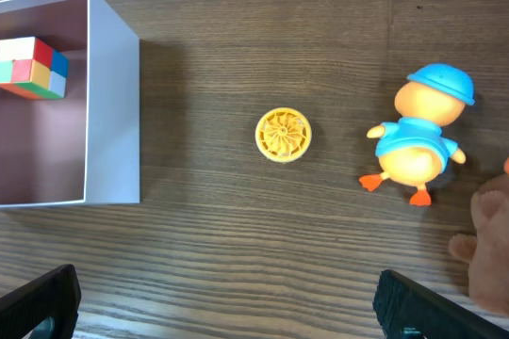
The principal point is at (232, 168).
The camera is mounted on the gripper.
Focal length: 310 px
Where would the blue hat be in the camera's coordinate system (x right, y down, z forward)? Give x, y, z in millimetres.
(166, -73, 241)
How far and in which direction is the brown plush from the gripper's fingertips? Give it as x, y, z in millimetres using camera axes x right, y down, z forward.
(197, 28, 130)
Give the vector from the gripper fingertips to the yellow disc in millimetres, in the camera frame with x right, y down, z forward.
(47, -67, 188)
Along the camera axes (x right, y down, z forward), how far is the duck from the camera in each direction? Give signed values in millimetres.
(144, -13, 241)
